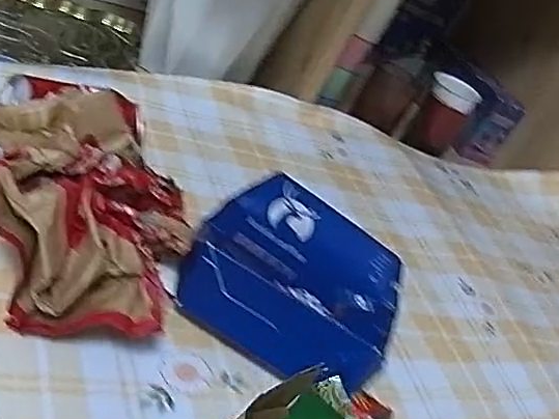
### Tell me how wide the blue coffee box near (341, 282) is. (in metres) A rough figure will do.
About 0.14m.

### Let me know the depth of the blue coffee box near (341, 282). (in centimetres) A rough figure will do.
Maybe 44cm.

